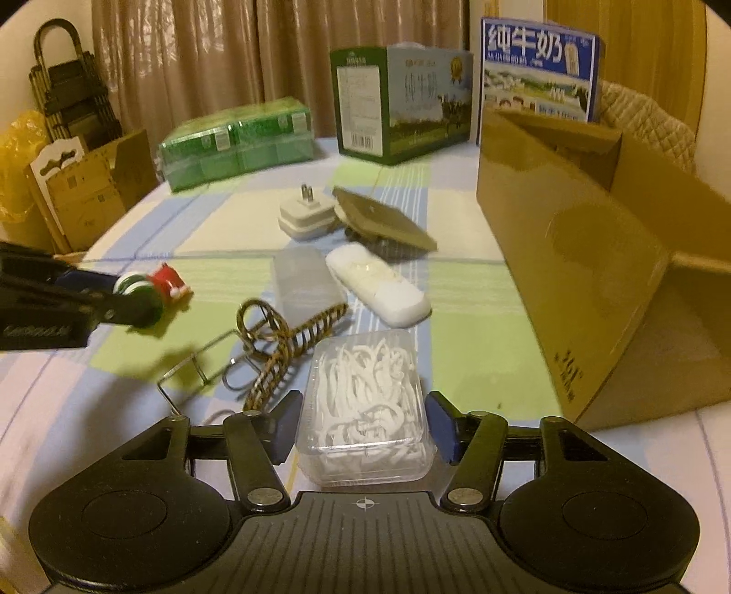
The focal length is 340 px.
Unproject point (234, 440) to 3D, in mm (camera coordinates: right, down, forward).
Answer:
(-33, 32, 80)

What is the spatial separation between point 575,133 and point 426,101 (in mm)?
267

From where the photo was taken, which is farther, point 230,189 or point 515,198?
point 230,189

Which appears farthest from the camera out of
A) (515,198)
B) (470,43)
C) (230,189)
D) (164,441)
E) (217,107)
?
(217,107)

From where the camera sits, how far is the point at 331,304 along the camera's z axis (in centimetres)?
26.7

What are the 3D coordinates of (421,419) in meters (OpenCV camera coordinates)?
(0.022, 0.039, 0.125)

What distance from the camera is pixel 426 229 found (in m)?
0.364

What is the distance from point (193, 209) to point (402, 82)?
0.372m

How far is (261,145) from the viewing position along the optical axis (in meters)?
0.504

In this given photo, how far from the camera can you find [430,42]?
1.083 meters

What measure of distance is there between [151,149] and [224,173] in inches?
56.71

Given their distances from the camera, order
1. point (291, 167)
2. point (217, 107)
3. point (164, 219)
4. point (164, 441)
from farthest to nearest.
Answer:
point (217, 107) > point (291, 167) > point (164, 219) > point (164, 441)

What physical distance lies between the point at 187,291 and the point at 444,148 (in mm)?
528

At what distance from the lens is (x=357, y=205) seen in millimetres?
309

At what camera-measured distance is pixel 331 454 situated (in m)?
0.116

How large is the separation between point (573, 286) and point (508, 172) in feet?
0.500

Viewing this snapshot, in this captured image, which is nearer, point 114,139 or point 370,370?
point 370,370

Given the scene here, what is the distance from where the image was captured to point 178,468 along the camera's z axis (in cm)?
6.1

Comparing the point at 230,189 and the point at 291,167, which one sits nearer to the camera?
the point at 230,189

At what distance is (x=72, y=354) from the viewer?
0.803ft

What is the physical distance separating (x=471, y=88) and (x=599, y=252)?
1.998 feet

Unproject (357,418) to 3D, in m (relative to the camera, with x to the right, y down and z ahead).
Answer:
(-0.002, 0.039, 0.129)

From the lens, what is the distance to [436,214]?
1.276 feet
